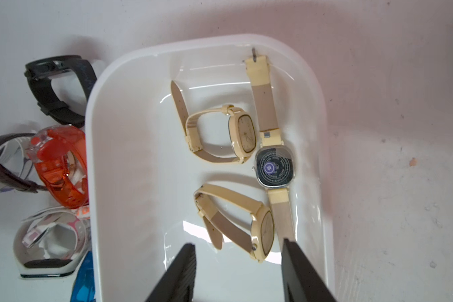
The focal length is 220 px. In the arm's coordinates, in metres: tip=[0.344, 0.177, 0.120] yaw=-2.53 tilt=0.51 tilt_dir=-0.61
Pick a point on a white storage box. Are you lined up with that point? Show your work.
White storage box: pixel (133, 170)
Where the gripper would land: (265, 191)
Offset right in the picture: about -0.116 m
Offset up in the picture: about 0.016 m
Picture right, in the arm's axes = (cos(yaw), sin(yaw)) = (cos(-2.53), sin(-2.53)) = (-0.819, -0.574)
Picture up, in the arm's axes = (-sin(yaw), cos(yaw)) = (0.574, -0.819)
Move = offset right * picture right + offset up * picture up = -0.116 * (-0.819, -0.574) + 0.016 * (0.574, -0.819) = (0.104, 0.053) m
Goal = tip + move = (0.344, 0.177) + (0.104, 0.053) = (0.448, 0.230) m
Length of the move = sqrt(0.104^2 + 0.053^2) = 0.117 m
Lined up (within 0.02 m)? 0.117 >= 0.02, so no
